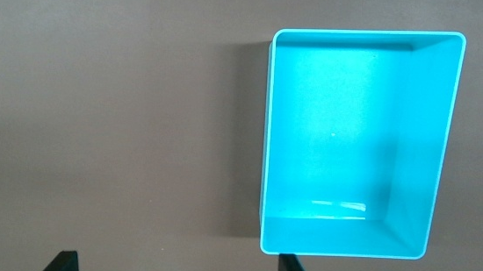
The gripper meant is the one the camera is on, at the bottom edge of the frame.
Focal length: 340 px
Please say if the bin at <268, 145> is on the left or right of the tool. Compared with the jaws, the bin at <268, 145> is off to the right.
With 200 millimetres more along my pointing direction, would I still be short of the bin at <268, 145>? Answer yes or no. yes
